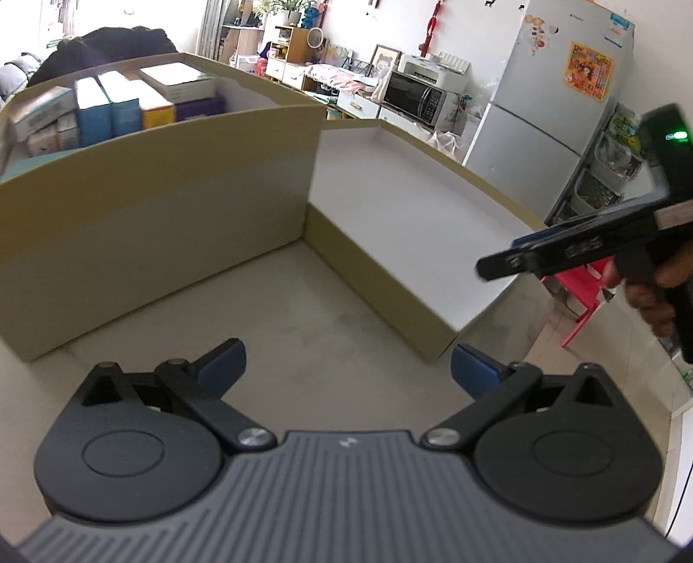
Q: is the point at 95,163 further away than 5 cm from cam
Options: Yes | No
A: Yes
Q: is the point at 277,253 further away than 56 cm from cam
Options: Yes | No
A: No
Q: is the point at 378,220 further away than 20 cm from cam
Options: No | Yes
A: Yes
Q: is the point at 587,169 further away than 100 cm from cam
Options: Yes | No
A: Yes
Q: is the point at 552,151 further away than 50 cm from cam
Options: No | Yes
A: Yes
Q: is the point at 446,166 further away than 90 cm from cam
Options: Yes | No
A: No
